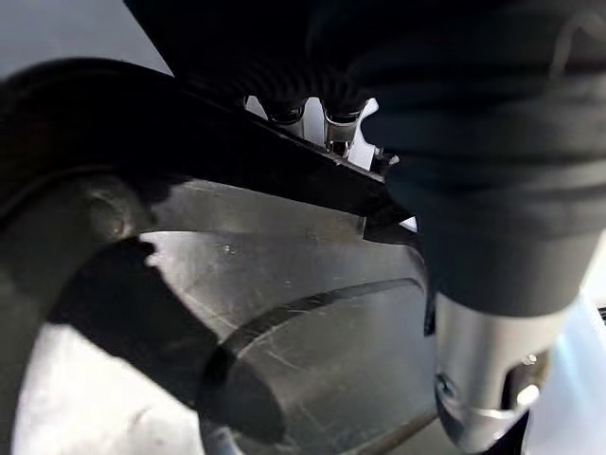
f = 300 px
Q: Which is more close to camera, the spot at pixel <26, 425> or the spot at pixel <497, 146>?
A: the spot at pixel <497, 146>
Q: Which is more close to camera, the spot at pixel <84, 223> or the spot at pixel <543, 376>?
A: the spot at pixel <543, 376>
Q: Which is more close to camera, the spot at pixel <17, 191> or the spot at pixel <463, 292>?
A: the spot at pixel <463, 292>
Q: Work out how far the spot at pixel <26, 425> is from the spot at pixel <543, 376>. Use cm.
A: around 14.3 centimetres
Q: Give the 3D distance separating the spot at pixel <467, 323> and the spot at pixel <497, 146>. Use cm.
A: around 3.7 centimetres
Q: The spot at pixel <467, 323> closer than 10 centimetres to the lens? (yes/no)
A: yes
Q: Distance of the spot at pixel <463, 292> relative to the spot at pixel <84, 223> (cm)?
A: around 12.3 centimetres
